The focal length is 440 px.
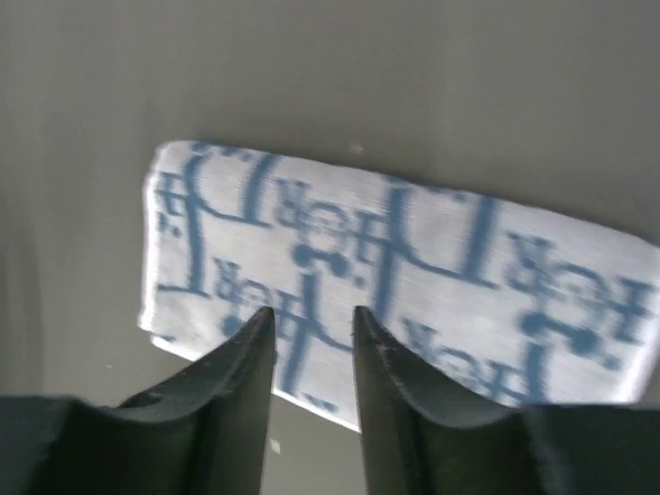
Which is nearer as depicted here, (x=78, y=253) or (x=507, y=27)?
(x=507, y=27)

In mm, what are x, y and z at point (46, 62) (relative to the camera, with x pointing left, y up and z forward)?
(208, 136, 318)

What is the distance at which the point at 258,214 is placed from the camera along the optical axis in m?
0.228

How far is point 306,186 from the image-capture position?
0.217 metres

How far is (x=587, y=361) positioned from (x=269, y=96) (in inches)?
8.23

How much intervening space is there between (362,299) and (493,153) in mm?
95

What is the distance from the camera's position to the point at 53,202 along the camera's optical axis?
32.5 centimetres

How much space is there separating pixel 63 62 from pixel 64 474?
363 mm

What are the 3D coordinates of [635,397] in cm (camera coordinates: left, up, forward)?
(-12.8, -6.3, 18.2)

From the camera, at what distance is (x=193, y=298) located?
25.8 centimetres

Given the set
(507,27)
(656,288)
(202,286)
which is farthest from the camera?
(202,286)

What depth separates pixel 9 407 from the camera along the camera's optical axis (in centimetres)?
3.3

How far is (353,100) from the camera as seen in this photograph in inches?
9.30

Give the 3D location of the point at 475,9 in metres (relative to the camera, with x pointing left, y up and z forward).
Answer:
(-0.070, 0.114, 0.212)

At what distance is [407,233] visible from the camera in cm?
20.1

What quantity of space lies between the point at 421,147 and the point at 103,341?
260mm

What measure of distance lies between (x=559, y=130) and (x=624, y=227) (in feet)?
0.171

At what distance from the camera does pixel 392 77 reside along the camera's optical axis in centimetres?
22.8

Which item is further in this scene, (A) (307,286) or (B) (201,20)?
(B) (201,20)

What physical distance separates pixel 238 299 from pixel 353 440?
0.341ft

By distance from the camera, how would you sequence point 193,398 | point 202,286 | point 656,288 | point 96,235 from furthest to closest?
point 96,235, point 202,286, point 656,288, point 193,398

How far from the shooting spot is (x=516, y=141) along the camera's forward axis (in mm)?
209

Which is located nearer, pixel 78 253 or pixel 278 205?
pixel 278 205
